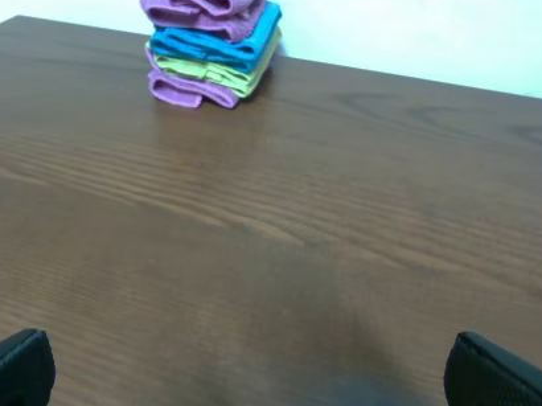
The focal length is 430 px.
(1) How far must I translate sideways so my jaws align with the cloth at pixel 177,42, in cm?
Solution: 7.2 cm left
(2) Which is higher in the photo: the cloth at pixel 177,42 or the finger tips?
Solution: the cloth at pixel 177,42
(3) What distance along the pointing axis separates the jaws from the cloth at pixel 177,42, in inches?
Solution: 16.0 in
